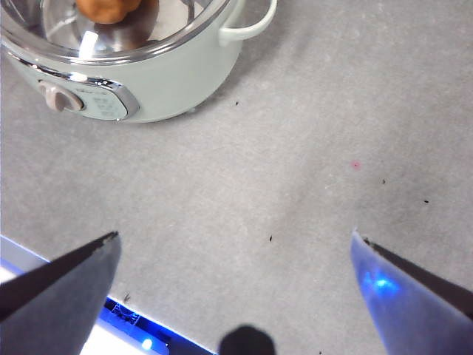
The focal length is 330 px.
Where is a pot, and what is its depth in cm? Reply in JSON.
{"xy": [170, 81], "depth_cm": 31.1}
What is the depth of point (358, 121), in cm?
41.4
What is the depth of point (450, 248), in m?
0.384
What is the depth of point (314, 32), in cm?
44.0
